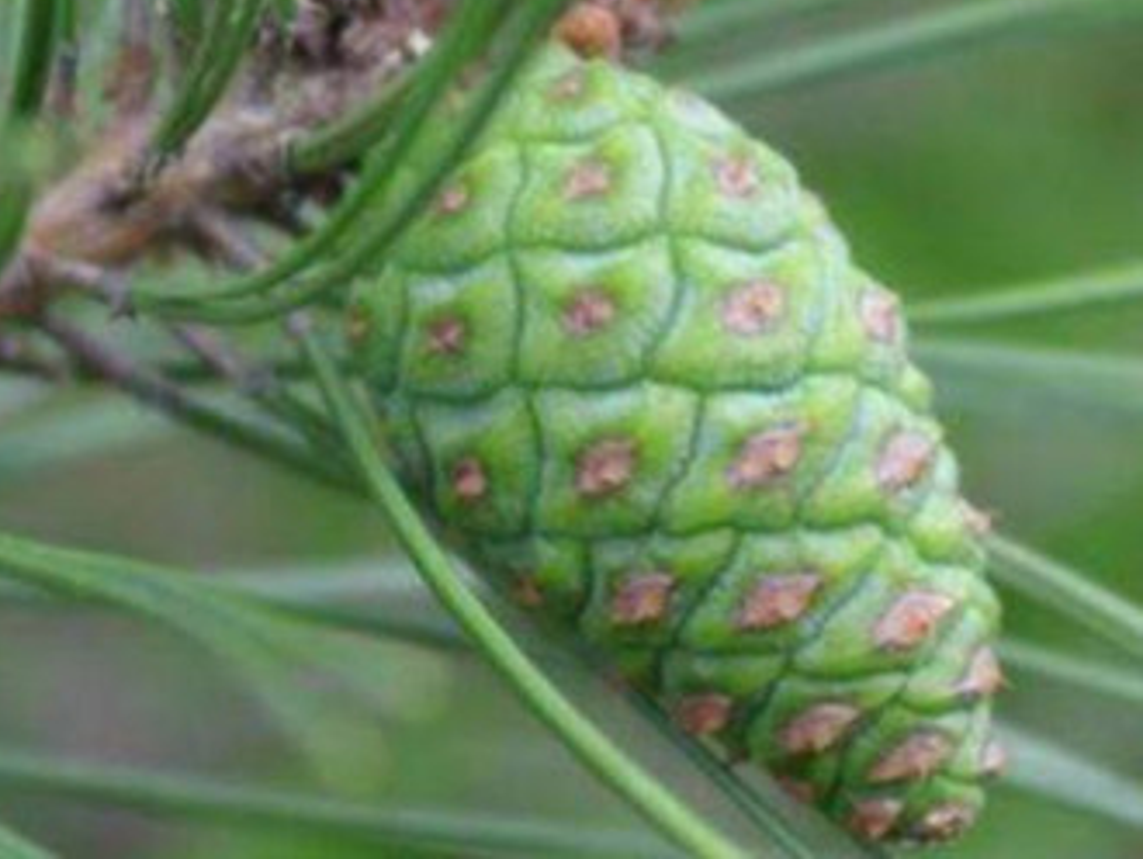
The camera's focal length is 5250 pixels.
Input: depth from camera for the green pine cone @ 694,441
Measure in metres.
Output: About 0.261 m
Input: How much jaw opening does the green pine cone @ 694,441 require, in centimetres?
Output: About 2.5 cm
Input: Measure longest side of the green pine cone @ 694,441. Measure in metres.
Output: About 0.042 m
